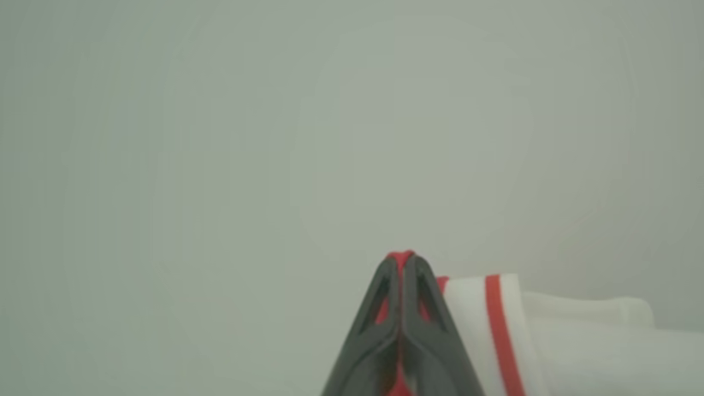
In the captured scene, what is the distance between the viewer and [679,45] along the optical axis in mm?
326

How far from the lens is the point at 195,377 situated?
0.300 m

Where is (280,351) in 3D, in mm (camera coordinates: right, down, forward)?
(-54, 115, 306)

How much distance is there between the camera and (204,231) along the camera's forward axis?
31.1cm

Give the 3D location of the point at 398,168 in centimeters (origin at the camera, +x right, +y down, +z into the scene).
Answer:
(3.6, -2.2, 32.0)

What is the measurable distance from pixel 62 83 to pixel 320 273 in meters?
0.223

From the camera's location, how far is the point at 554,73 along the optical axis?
1.072 ft

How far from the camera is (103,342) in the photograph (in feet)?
0.977

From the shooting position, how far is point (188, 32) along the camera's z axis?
0.325 metres

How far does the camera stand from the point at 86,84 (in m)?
0.318

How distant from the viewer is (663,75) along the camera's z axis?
12.79 inches

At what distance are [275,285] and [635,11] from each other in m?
0.357

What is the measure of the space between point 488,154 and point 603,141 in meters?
0.097

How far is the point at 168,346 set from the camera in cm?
30.2

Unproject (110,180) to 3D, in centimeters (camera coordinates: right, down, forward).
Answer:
(-16.9, -1.1, 31.3)

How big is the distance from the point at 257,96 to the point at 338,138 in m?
0.065

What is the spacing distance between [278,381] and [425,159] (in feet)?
0.662

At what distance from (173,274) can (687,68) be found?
17.08 inches
